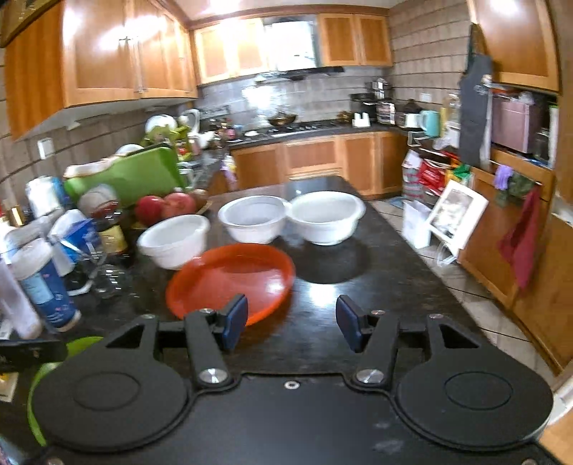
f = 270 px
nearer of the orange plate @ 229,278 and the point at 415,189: The orange plate @ 229,278.
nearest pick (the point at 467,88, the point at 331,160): The point at 467,88.
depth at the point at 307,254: 1.5 feet.
